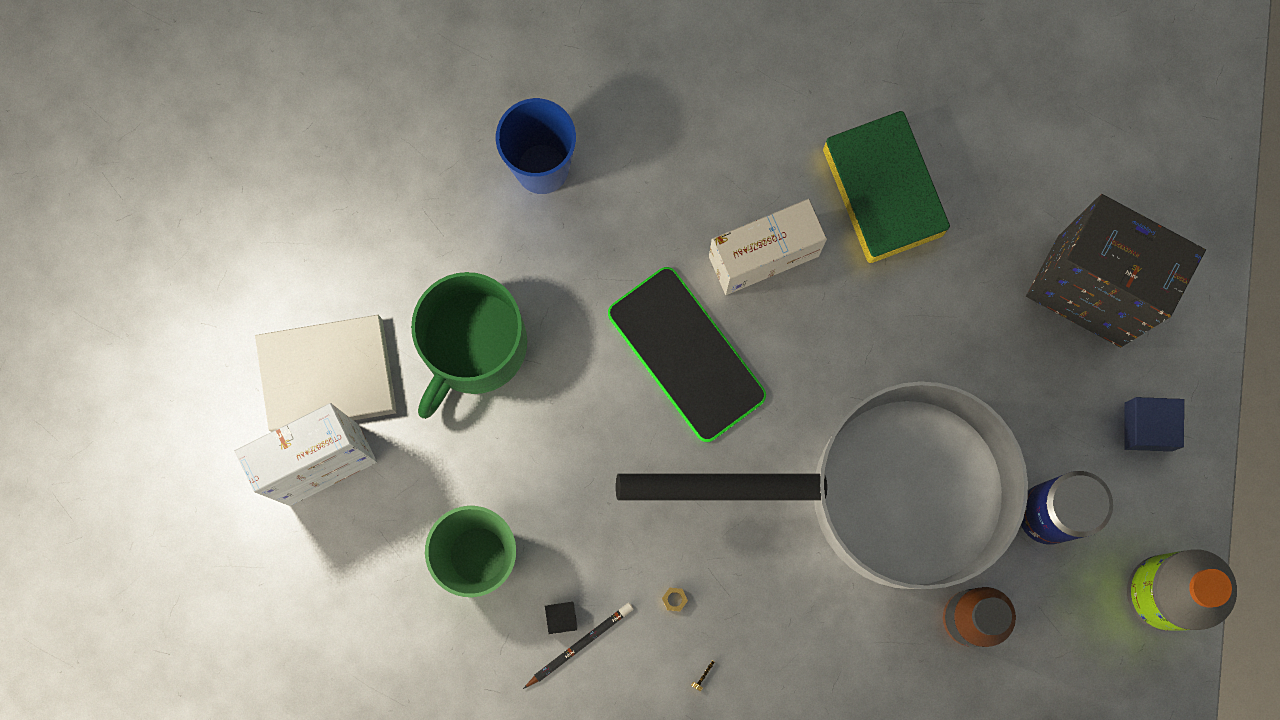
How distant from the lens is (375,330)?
1765mm

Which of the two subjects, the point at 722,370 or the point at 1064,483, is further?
the point at 722,370

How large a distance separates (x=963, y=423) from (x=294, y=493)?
574 mm

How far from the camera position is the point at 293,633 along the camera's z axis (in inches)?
69.23

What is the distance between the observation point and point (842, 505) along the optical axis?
5.805ft

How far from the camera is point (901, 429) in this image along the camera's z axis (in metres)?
1.78

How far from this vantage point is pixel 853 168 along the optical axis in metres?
1.78

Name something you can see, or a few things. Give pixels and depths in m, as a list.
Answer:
- mug [467,337]: 1.789 m
- box [306,456]: 1.611 m

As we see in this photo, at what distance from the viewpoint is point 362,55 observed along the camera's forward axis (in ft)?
6.00

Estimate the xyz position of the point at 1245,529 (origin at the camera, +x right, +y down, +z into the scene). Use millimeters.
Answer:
(795, 222, 2699)

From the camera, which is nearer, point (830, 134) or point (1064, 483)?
point (1064, 483)

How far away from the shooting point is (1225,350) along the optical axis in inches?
70.55

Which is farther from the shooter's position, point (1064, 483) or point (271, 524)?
point (271, 524)

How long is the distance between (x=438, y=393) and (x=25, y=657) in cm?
41.8

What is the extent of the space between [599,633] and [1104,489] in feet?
1.44

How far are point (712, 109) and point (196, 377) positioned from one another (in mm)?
510

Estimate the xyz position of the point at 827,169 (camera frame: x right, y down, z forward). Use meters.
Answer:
(0.165, -0.168, 1.814)

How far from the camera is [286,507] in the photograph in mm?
1773
